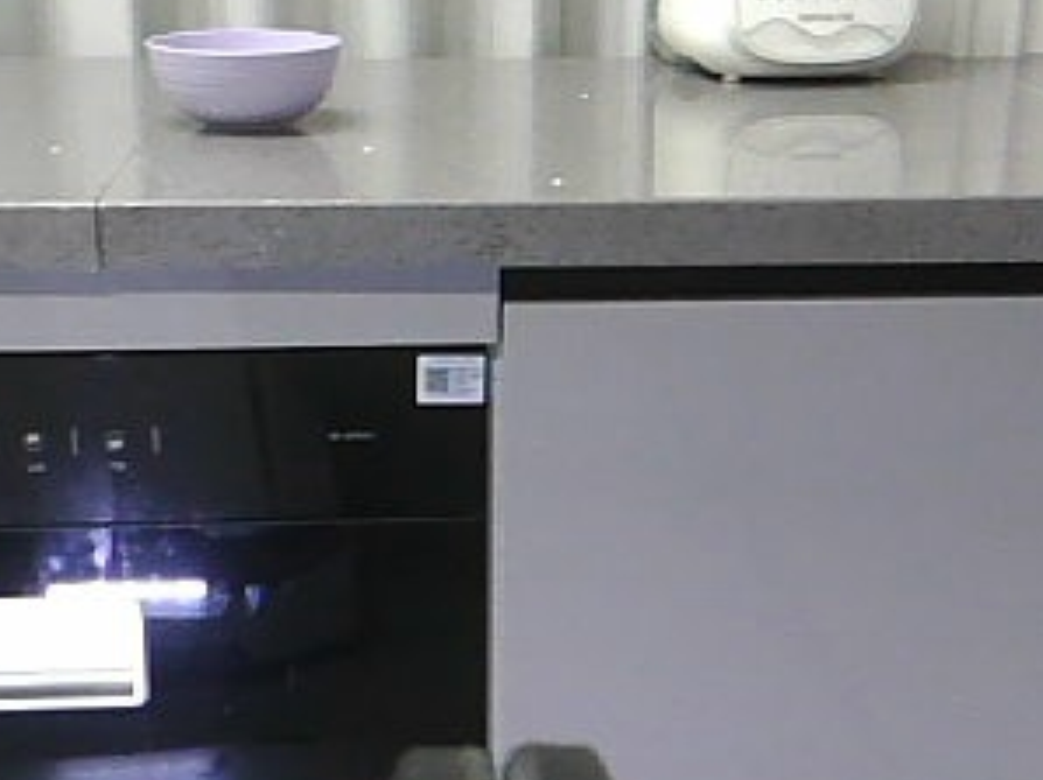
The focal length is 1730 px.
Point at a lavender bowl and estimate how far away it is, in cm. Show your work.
Pixel: (243, 78)
Edges: (159, 78), (330, 78)
Size in pixels = 330 − 159 = 171 px
Actual size ≈ 11.4 cm
Depth = focal length × actual size / size in pixels = 1730 × 11.4 / 171 = 115.3 cm
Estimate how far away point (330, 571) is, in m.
1.065
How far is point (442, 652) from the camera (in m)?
1.089
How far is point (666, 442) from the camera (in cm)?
104.7
